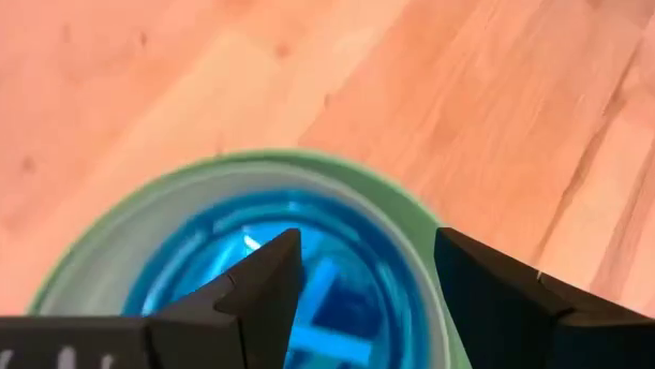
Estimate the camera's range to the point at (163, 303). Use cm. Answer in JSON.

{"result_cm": 17.9}

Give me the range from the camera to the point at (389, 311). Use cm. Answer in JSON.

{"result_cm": 19.5}

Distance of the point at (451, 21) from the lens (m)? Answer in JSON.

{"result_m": 0.291}

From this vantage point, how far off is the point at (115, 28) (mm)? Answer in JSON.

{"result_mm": 254}

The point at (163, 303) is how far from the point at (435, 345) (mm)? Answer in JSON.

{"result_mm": 145}

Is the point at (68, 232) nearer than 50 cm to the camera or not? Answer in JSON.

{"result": true}

